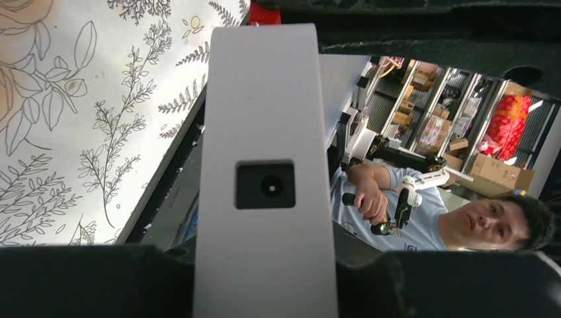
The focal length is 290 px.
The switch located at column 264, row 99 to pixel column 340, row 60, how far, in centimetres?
47.2 centimetres

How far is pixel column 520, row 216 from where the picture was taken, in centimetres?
79.0 centimetres

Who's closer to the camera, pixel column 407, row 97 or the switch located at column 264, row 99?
the switch located at column 264, row 99

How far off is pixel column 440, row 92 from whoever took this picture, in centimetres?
349.7 centimetres

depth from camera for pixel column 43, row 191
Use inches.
5.2 inches

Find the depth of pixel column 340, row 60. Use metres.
0.501 metres

